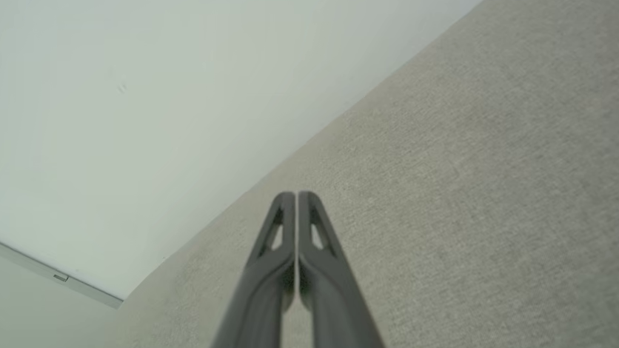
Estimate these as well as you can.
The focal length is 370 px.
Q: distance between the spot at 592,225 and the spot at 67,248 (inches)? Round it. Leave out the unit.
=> 45
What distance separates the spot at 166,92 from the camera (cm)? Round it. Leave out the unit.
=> 67
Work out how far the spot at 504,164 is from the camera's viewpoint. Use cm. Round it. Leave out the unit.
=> 23
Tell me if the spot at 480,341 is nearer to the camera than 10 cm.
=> No.
